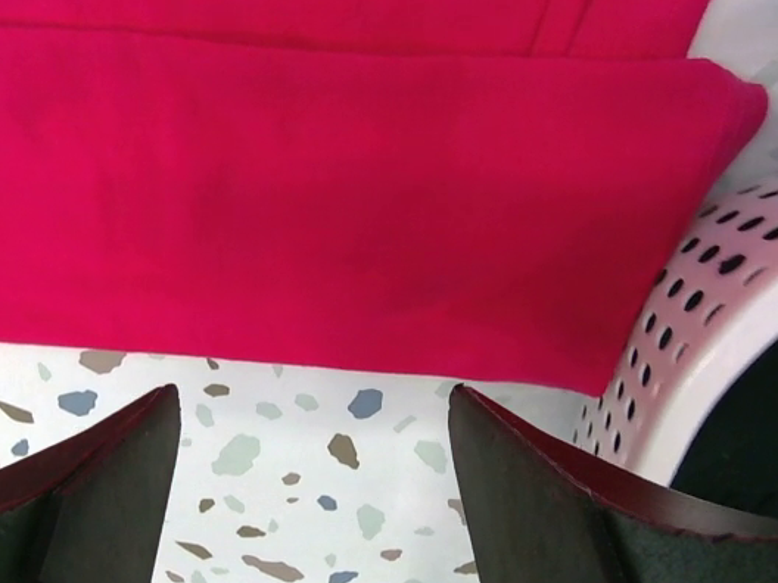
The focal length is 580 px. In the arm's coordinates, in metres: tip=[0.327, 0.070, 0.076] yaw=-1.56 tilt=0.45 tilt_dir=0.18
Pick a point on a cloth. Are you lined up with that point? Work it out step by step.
Cloth: pixel (410, 171)
Spot straight below the gripper: (329, 305)
Offset right in the picture ≈ 0.026 m
Offset up in the picture ≈ 0.048 m
Picture right, in the arm's axes = (cos(yaw), sin(yaw)) = (cos(-1.56), sin(-1.56)) = (0.011, -1.000)
Picture up, in the arm's axes = (-sin(yaw), cos(yaw)) = (1.000, 0.011)
Move = offset right × picture right + offset up × picture up = 0.026 × (0.011, -1.000) + 0.048 × (1.000, 0.011) = (0.048, -0.025) m
Target = tip + move = (0.327, 0.070) + (0.048, -0.025) = (0.375, 0.045) m
Distance to move = √(0.048² + (-0.025)²) = 0.054 m
Lined up (within 0.02 m)? 0.054 ≥ 0.02, so no
